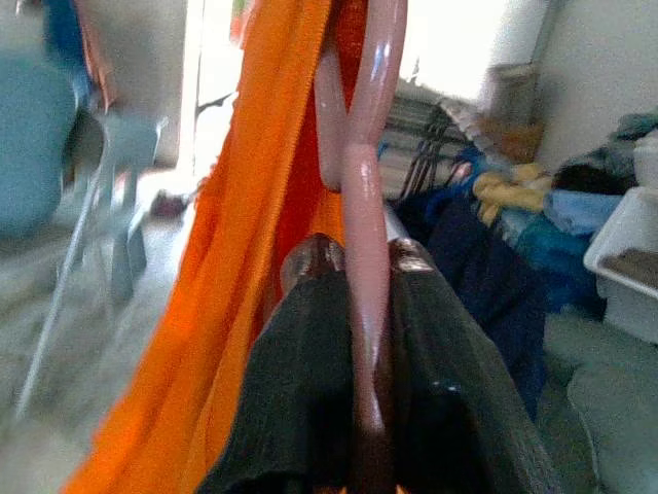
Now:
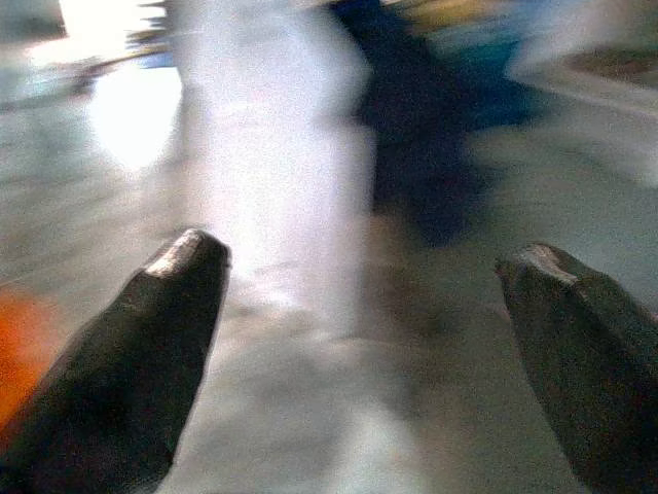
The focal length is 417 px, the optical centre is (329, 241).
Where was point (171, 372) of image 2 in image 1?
on the gripper
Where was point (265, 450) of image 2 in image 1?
out of view
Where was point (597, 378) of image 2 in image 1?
on the gripper
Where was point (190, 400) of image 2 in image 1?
on the gripper
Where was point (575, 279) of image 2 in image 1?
on the gripper
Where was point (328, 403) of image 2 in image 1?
out of view
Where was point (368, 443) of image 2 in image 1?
out of view
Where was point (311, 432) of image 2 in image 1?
out of view
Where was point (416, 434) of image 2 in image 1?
out of view
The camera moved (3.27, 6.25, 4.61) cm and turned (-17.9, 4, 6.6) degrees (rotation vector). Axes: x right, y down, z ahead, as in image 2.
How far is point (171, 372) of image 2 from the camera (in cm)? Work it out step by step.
Match in image 1: it moves with the camera, so can't triangulate
Estimated depth ≈ 7.0 cm
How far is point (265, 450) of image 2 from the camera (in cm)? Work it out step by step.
Match in image 1: out of view, so can't triangulate
Estimated depth ≈ 84.6 cm
